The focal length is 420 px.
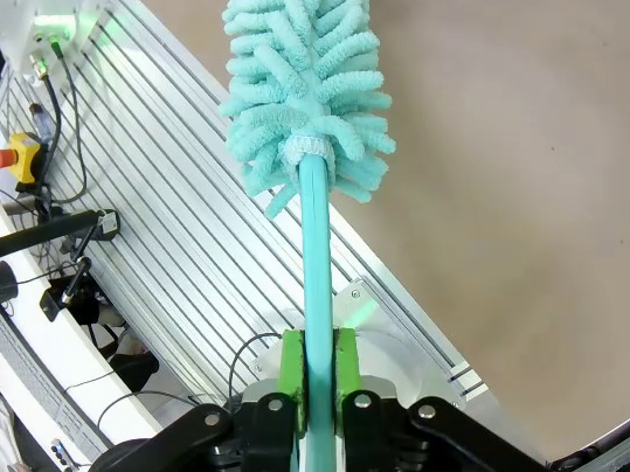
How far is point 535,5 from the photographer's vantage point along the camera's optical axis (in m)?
0.27

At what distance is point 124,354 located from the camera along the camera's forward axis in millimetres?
1280

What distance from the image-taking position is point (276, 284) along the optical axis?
1.908 feet

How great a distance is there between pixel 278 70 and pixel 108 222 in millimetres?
597

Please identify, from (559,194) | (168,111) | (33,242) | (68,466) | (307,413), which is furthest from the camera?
(68,466)

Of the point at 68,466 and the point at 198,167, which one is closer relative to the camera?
the point at 198,167

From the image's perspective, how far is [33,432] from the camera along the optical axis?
2.925ft

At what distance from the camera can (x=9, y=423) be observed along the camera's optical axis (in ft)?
3.25

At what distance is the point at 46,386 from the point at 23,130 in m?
0.54

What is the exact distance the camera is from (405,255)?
1.208ft

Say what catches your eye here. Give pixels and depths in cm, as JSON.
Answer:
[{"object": "handle", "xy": [317, 244], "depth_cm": 13.6}]

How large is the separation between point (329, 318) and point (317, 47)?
9.5cm

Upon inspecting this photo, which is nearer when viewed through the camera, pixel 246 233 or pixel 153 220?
pixel 246 233

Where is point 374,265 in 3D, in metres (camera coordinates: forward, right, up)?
(0.529, 0.075, -0.038)

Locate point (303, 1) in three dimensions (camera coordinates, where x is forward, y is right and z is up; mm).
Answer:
(144, -4, 89)

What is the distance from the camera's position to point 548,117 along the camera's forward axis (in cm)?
29.5

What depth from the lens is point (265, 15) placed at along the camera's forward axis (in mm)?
145

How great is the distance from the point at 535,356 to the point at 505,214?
14.0cm
